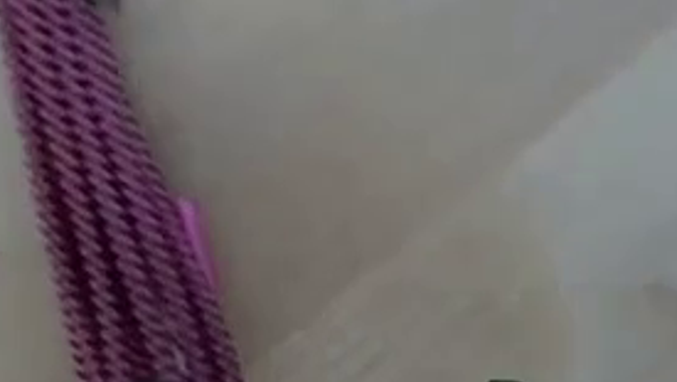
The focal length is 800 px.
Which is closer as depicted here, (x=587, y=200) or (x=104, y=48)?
(x=104, y=48)

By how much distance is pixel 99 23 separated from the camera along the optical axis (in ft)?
0.396

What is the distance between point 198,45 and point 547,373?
8.2 cm

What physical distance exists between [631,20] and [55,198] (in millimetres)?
97

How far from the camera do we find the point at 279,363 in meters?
0.133

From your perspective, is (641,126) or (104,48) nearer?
(104,48)

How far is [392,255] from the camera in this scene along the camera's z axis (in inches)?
5.31

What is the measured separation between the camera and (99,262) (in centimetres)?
11.7

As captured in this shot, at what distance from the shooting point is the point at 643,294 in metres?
0.144

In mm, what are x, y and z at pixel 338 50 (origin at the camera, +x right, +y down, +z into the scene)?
(0, -22, 131)

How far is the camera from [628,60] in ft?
0.459

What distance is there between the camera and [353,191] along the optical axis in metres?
0.133

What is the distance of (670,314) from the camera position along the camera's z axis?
14.5 centimetres

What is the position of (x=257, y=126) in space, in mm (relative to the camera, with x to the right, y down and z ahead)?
(-13, -10, 129)

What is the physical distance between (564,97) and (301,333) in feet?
0.192
